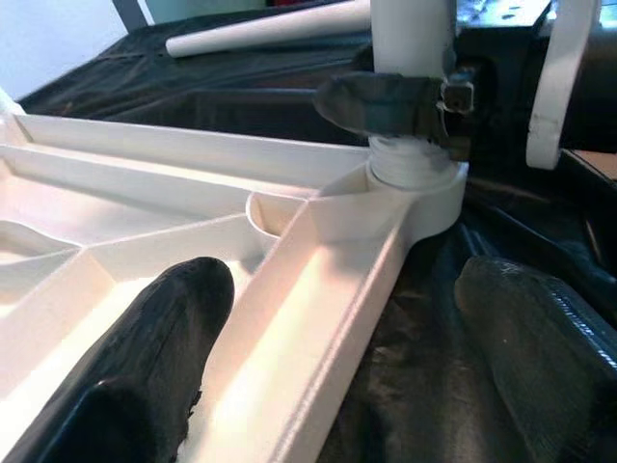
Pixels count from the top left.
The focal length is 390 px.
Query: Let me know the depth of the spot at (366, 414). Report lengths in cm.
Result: around 16 cm
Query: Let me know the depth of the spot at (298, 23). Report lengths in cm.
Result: around 48 cm
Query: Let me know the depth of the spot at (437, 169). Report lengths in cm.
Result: around 19 cm
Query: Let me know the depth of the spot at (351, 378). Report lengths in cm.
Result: around 16 cm
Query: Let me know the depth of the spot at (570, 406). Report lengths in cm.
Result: around 6 cm
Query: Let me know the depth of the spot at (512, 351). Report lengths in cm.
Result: around 8 cm
